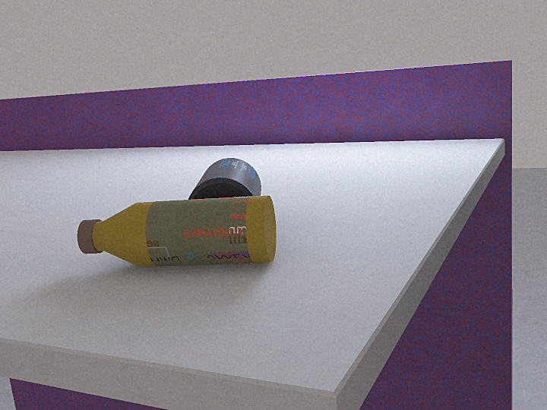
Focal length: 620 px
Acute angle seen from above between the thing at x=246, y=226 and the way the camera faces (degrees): 80
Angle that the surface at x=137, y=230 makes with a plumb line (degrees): 23
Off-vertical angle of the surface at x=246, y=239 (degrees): 1
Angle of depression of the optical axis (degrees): 13
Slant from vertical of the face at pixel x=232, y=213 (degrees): 45
